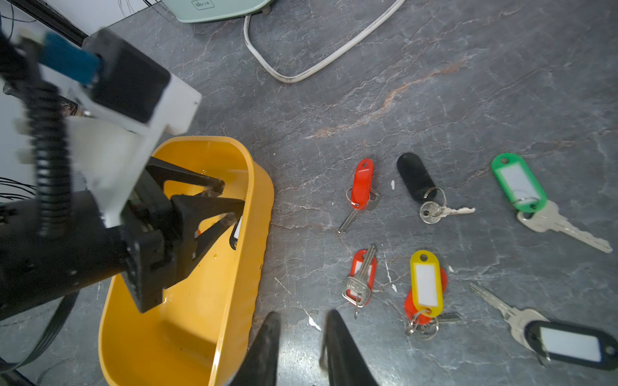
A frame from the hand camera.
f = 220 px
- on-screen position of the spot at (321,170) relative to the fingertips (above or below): above
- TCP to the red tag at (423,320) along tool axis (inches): 2.1
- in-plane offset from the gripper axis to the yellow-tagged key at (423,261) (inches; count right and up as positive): (+4.1, -1.8)
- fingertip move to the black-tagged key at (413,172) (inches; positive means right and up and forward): (+4.1, +0.5, +5.1)
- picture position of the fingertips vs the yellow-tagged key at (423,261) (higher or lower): lower
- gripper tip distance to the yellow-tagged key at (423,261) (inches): 5.4
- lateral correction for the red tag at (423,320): right
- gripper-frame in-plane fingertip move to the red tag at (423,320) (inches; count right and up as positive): (+3.9, -3.2)
